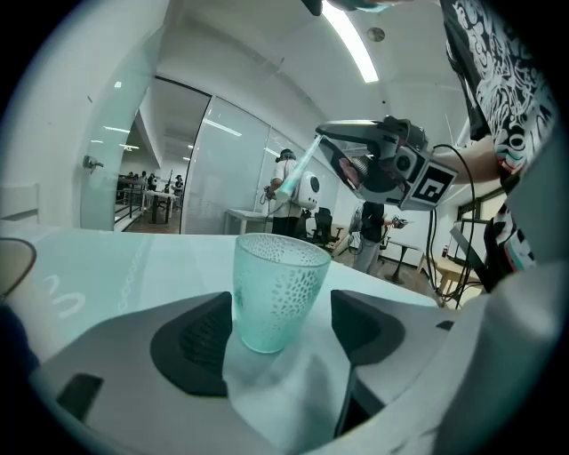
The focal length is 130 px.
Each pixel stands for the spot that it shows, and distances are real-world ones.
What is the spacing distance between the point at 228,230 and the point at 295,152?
2.061 m

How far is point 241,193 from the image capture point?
6.435 feet

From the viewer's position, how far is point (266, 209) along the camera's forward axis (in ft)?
7.043

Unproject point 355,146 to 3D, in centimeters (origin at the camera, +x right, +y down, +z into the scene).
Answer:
(224.7, -254.7, 362.5)

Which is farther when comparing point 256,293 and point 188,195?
point 188,195

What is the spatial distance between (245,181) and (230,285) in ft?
6.590

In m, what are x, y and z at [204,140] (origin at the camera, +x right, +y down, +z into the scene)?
(-1.017, -1.091, 1.402)

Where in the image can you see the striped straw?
(298,171)

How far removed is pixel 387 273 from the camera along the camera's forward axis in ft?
8.303

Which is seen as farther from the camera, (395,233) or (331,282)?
(395,233)

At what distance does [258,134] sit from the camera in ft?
6.282

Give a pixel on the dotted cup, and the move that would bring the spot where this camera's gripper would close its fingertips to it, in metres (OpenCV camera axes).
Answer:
[277,289], offset (-0.012, -0.015, -0.033)

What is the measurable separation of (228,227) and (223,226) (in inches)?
3.14

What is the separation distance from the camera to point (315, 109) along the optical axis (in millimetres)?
2614

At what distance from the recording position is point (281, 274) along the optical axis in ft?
0.247

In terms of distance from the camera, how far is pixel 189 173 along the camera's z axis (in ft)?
4.535

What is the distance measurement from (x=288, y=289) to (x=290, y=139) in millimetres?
2958

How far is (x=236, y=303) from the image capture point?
9.1 cm

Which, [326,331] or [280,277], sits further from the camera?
[326,331]
